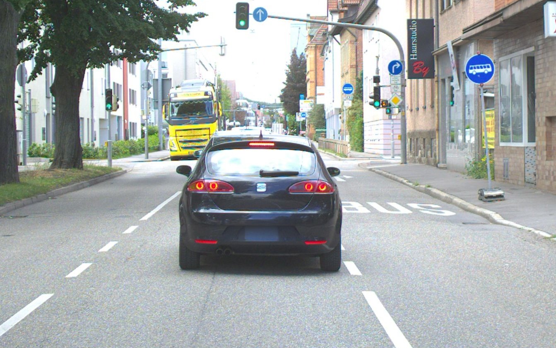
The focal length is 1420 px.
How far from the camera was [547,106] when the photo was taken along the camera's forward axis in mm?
30679

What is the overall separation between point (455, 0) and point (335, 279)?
33.4 metres

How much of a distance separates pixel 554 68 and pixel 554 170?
215cm

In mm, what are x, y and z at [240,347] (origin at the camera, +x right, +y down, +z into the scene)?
(-255, 1179, 9751)

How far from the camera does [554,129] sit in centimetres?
3001

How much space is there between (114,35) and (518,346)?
33.2 m

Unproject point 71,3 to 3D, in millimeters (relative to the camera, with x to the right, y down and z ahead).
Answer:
(-6470, -5296, 44301)

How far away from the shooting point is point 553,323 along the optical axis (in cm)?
1152

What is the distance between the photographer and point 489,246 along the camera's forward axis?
19245 millimetres

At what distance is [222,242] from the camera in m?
14.3

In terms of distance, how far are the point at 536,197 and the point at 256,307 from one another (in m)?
18.0

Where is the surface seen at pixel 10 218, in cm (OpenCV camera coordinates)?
(-478, 80, 2546)

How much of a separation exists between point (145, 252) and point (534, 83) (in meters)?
16.8

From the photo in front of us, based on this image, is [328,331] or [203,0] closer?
[328,331]

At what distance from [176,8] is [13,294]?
32218 mm

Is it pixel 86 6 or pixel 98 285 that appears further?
pixel 86 6

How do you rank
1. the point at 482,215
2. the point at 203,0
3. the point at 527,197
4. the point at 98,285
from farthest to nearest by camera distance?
the point at 203,0, the point at 527,197, the point at 482,215, the point at 98,285

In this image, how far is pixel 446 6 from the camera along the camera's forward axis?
49.6 meters

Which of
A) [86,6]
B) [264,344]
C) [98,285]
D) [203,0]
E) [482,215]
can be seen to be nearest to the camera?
[264,344]

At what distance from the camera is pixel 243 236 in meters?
13.9

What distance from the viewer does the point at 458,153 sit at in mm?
46896

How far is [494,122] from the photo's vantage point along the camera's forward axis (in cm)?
3959

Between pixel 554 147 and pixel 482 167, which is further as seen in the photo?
pixel 482 167
